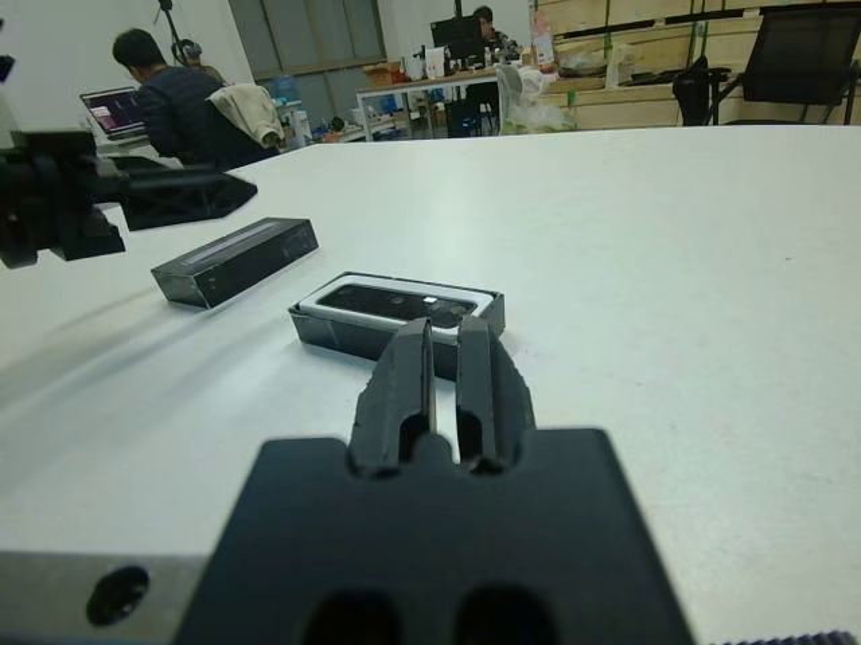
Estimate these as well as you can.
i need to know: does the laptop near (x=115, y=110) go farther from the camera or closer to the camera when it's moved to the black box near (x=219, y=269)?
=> Closer.
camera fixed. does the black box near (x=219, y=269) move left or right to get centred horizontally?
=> Right.
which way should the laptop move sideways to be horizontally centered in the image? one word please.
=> Right.
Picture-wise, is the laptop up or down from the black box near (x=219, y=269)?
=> Up.
